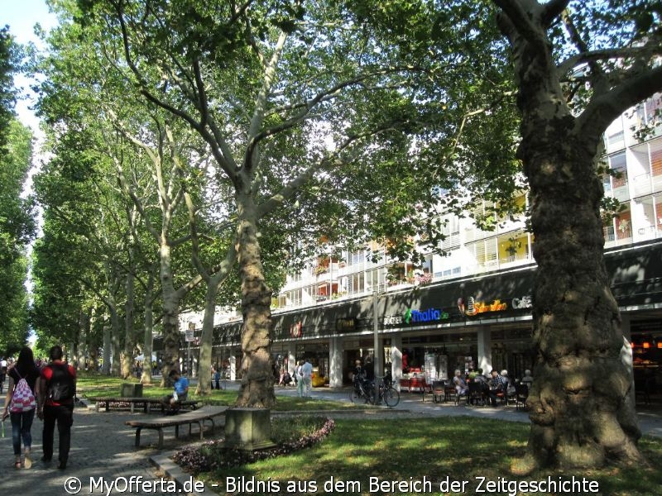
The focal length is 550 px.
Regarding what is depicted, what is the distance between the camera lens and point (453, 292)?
23562 mm

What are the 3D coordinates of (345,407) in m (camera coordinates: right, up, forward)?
(0.45, -4.94, 16.92)

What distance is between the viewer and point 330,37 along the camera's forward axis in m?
17.3

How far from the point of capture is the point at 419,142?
15.6 metres

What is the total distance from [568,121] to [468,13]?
533 cm

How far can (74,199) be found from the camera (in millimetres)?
29406

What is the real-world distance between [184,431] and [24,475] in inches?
196

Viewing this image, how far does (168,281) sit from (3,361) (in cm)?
2098

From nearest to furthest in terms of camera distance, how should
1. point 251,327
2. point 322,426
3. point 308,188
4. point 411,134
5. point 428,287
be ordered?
point 322,426 < point 251,327 < point 411,134 < point 308,188 < point 428,287

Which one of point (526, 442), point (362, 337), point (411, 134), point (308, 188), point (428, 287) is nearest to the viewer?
point (526, 442)

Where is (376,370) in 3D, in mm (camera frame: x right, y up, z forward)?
(1604, -4370, 19422)

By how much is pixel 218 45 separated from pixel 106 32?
11.7 metres

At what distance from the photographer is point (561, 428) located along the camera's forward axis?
5703 mm

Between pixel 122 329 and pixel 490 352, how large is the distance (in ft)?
141

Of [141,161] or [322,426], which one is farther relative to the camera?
[141,161]

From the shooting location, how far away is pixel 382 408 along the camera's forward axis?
16.8 m

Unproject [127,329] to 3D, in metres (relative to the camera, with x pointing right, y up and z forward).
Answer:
(-12.73, -5.11, 34.22)

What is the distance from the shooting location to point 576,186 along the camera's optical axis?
20.8ft

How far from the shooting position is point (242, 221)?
13.4 metres

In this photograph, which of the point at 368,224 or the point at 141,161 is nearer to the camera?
the point at 368,224

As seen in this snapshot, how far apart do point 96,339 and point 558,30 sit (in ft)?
199

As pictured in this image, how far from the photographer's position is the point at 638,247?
16812 mm

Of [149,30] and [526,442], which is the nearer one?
[526,442]
